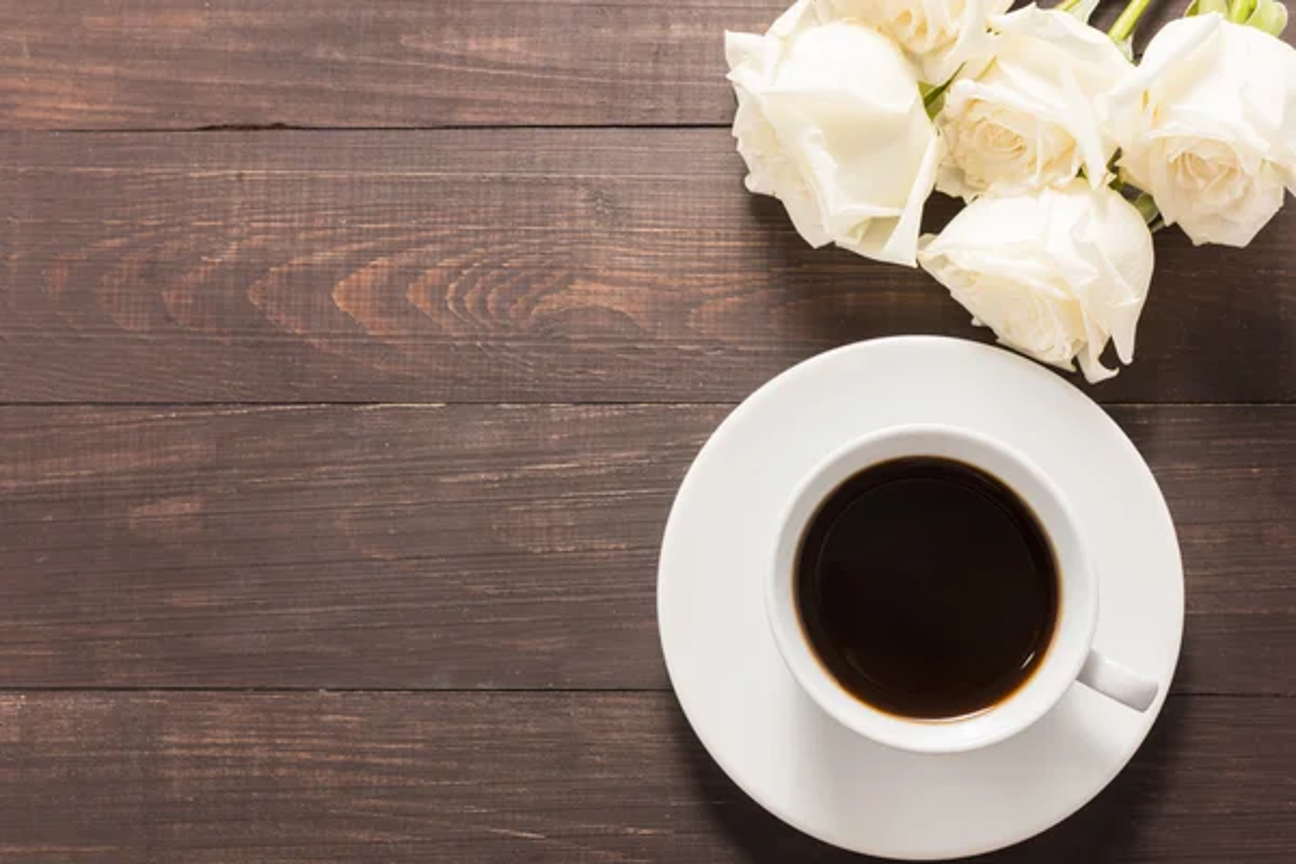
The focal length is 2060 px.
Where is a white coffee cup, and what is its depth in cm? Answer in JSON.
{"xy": [1057, 655], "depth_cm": 56.3}
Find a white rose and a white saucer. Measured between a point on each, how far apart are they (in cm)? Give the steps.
White rose: at (1050, 271), depth ≈ 56.1 cm
White saucer: at (765, 687), depth ≈ 58.9 cm
Gap in the image plane ≈ 14.0 cm
Depth gap = 58.9 − 56.1 = 2.8 cm
Total distance = √(gap in the image plane² + depth gap²) = √(14.0² + 2.8²) = 14.3 cm
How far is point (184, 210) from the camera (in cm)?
64.2
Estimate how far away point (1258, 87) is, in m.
0.56
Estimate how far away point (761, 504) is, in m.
0.59
